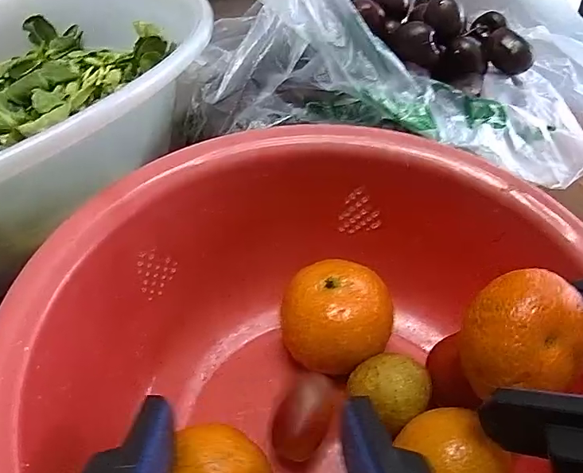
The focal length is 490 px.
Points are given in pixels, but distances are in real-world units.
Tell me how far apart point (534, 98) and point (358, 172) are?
0.142 metres

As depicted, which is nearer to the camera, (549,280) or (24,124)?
(549,280)

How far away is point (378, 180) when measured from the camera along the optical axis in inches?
7.03

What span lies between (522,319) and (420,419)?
0.042 metres

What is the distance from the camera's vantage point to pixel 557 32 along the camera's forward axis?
0.875ft

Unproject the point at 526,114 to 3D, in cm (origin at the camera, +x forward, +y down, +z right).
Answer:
(21.0, -6.0, 11.2)

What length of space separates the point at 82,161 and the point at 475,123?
155mm

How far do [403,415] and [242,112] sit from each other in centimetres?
14.7

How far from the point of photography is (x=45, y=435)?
10.4 cm

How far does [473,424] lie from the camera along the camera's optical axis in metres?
0.124

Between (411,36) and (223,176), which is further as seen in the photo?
(411,36)

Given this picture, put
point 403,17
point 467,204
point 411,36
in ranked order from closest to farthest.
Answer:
1. point 467,204
2. point 411,36
3. point 403,17

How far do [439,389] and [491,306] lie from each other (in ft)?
0.140

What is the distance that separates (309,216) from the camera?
0.184 m

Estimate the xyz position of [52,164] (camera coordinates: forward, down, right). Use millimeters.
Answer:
(141, -24, -75)

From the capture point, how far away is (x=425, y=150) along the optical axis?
174mm

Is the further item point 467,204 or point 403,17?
point 403,17

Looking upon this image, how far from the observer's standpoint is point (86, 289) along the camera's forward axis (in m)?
0.135

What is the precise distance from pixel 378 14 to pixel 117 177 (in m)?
0.188

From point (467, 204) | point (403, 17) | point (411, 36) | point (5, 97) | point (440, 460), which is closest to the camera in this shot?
point (440, 460)

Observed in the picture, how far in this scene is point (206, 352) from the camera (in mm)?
169

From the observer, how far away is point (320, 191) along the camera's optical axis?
0.593 feet

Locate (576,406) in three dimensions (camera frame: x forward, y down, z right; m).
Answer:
(0.089, 0.035, 0.063)
